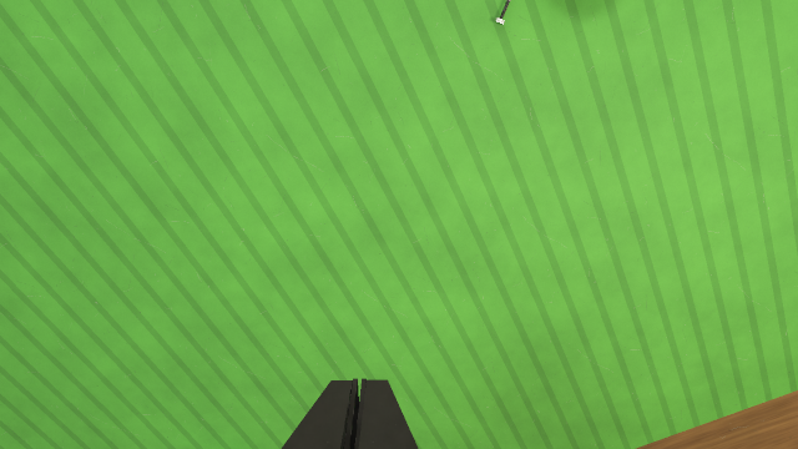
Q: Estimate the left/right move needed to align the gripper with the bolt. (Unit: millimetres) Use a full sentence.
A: Lining my fingers up with the bolt takes a sideways move of 91 mm right.
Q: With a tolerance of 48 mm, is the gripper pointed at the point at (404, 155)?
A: Yes.
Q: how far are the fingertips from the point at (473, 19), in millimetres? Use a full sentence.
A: The distance separating the point at (473, 19) from the fingertips is 291 mm.
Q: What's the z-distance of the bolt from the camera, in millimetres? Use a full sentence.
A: The estimated depth of the bolt from the camera is 305 mm.
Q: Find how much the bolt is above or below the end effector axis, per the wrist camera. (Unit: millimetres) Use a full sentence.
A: On the wrist cam picture, the bolt is away from where the fingers aim, vertically, by 119 mm up.
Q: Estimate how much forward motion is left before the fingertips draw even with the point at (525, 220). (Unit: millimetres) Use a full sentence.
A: In the gripper's forward direction, the gap from the tips to the point at (525, 220) measures 259 mm.
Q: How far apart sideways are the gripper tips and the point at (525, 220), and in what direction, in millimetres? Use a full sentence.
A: The left-right offset of the point at (525, 220) with respect to the end effector is 128 mm right.
